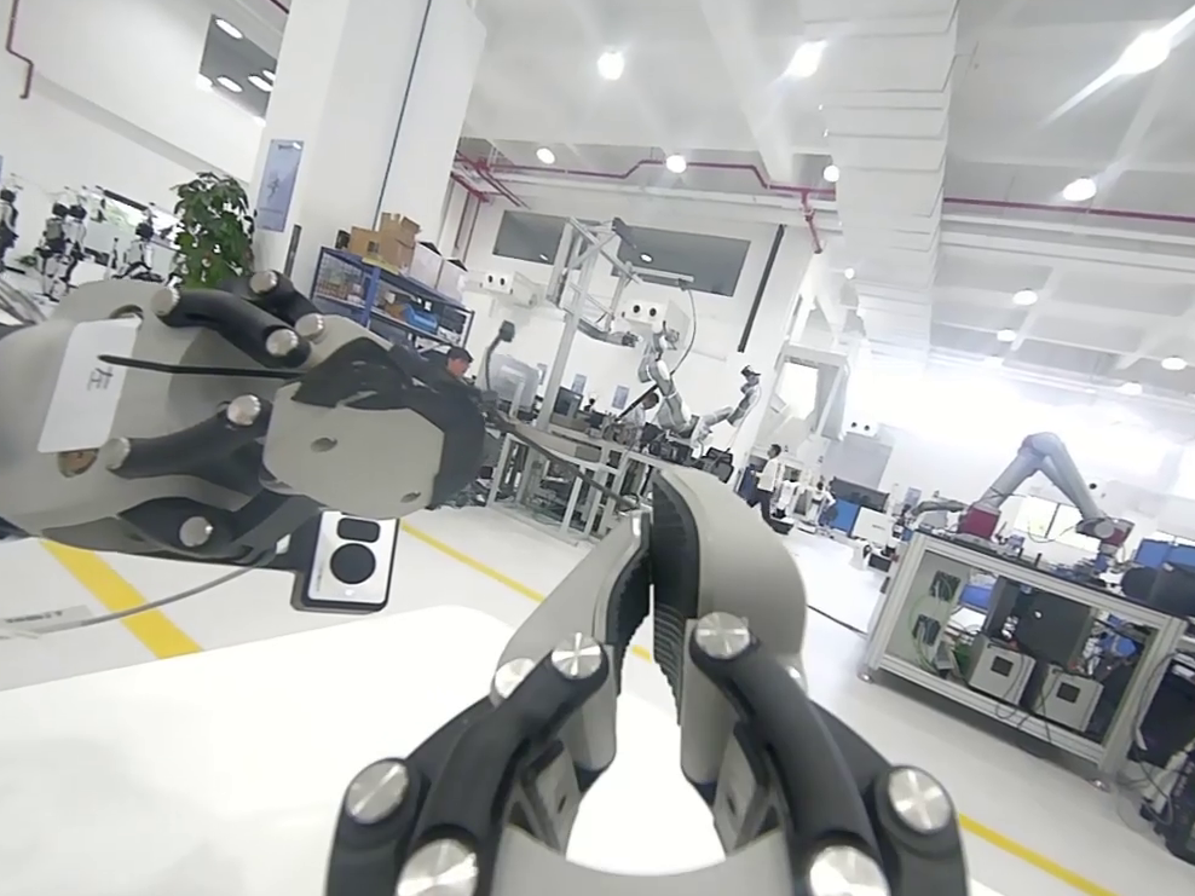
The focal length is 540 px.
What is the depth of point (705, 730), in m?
0.086
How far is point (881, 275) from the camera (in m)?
5.708
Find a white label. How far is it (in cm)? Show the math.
Pixel: (87, 389)
Edges: (71, 450), (107, 321)
Apparent size = sqrt((107 - 71)^2 + (450 - 321)^2) = 134 px
Actual size: about 3.6 cm
Distance = focal length * actual size / apparent size = 540 * 3.6 / 134 = 14.5 cm
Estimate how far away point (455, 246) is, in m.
6.863
